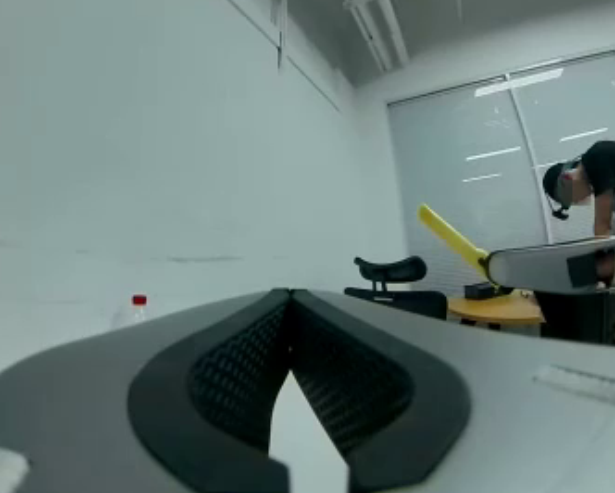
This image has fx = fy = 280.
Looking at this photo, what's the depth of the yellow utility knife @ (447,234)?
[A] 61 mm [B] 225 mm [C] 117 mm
[B]
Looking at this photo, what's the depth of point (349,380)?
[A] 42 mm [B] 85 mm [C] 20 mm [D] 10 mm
[B]
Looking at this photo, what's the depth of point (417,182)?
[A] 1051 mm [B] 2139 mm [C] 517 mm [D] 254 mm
[B]
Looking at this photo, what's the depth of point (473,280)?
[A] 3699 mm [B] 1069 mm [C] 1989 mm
[C]
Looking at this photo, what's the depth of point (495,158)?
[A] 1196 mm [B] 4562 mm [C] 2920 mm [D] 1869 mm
[D]
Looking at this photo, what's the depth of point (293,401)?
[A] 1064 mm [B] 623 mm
[B]
